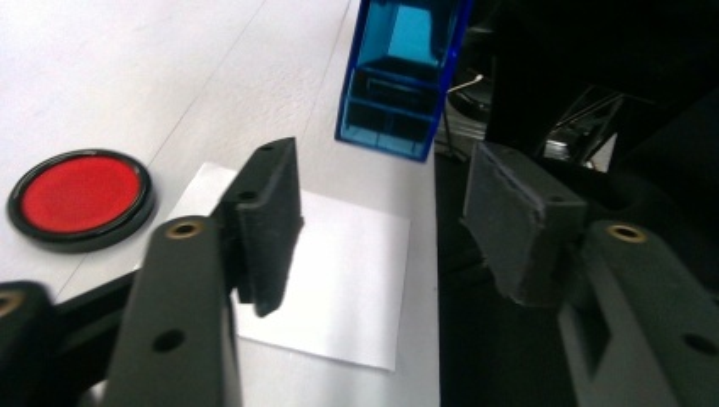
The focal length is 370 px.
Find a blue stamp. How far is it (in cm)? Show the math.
Pixel: (399, 77)
Endpoints: (352, 56), (450, 82)
Size in pixels = √((450 − 352)² + (82 − 56)²) = 101 px
Physical size ≈ 3.1 cm
Depth = focal length × physical size ÷ size in pixels = 370 × 3.1 ÷ 101 = 11.4 cm
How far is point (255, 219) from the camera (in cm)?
8.0
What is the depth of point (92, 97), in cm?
27.1
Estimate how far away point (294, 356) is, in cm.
18.8
